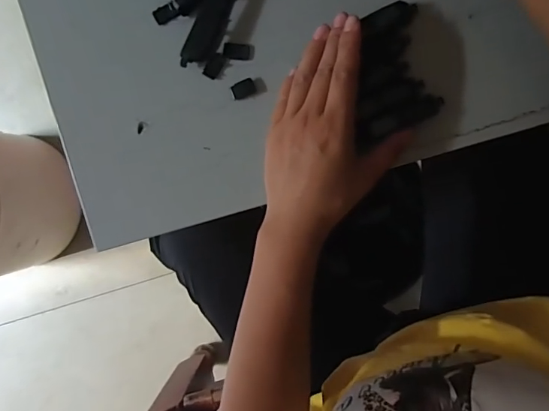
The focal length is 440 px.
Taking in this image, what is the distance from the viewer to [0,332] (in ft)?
3.375

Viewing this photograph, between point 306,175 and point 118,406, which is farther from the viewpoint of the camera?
point 118,406

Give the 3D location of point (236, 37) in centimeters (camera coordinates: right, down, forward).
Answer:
(-3.1, -13.8, 35.9)

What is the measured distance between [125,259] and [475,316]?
869mm

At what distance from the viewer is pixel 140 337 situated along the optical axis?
1028 mm

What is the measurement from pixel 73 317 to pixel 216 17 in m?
0.933

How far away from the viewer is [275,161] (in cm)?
34.0

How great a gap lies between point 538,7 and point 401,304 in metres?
0.444

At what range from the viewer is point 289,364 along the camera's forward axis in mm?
320

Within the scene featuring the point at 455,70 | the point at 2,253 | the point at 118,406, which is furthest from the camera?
the point at 118,406

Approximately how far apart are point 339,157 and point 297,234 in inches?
2.48

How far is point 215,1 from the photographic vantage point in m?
0.347

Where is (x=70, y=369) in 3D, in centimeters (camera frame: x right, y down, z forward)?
(-51.2, 41.3, 110.7)

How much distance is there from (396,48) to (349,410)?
0.871 ft

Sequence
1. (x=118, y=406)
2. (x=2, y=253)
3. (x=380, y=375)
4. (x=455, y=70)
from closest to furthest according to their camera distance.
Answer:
(x=380, y=375) → (x=455, y=70) → (x=2, y=253) → (x=118, y=406)

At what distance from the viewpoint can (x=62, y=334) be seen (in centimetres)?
108.0

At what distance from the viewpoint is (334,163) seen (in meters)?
0.313

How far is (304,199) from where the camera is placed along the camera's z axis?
0.322 m

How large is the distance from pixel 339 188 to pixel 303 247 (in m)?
0.051

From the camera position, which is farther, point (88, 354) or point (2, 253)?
point (88, 354)

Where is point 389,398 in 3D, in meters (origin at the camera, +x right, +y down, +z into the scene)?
(0.070, 0.118, 0.269)

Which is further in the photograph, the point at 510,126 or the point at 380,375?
the point at 510,126

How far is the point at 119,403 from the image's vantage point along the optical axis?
42.67 inches
